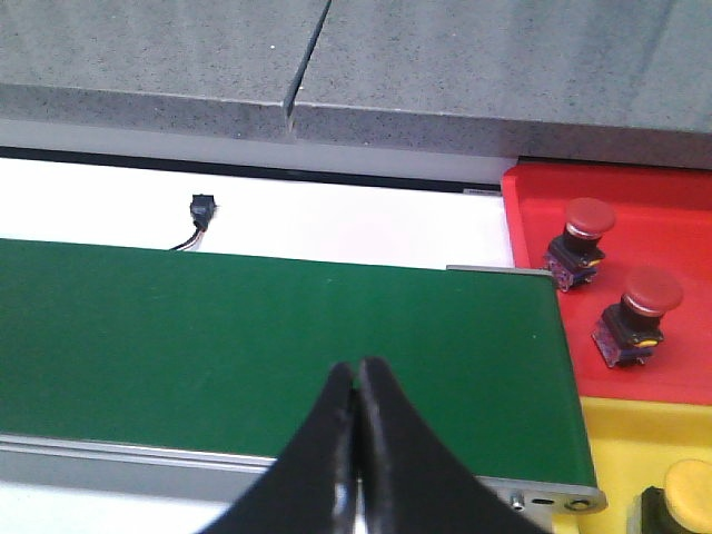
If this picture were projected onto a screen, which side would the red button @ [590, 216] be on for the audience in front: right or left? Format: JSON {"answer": "right"}
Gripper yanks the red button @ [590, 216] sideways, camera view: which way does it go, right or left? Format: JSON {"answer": "left"}
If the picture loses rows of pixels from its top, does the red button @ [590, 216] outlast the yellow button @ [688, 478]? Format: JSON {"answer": "no"}
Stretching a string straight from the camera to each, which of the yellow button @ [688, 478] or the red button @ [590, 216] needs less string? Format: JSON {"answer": "the yellow button"}
